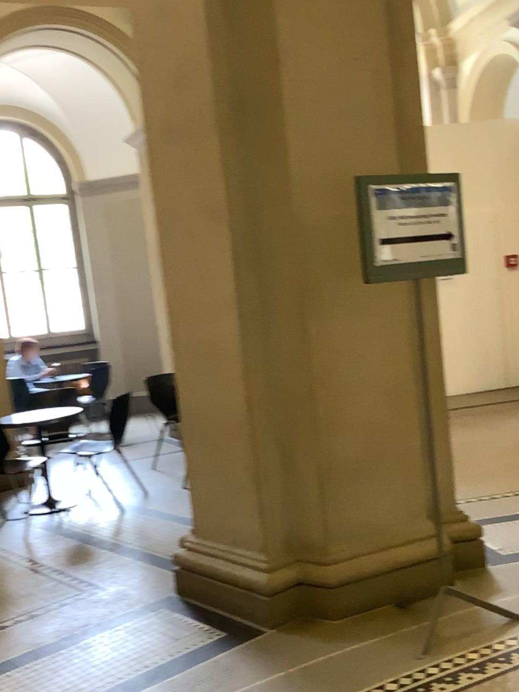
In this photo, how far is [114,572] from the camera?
4326 millimetres

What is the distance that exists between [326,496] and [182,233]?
4.38 ft

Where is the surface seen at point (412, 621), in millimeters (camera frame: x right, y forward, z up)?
(635, 3301, -1140)

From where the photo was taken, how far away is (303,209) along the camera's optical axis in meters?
3.46

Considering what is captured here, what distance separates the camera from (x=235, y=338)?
11.3ft

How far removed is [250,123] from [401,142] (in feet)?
2.58

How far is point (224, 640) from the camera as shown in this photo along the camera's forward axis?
3.30m

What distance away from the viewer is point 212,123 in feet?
11.4

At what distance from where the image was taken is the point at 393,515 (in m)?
3.68

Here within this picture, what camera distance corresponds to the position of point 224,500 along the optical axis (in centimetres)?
364

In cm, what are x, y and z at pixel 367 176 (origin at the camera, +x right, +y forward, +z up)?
(47, 359, 74)

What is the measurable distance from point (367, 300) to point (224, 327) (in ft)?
2.18

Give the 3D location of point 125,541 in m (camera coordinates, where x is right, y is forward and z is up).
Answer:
(-0.81, 4.80, -1.19)

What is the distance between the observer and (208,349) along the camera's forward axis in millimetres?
3563

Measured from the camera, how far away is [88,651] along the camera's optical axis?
131 inches

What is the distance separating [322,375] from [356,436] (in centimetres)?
32
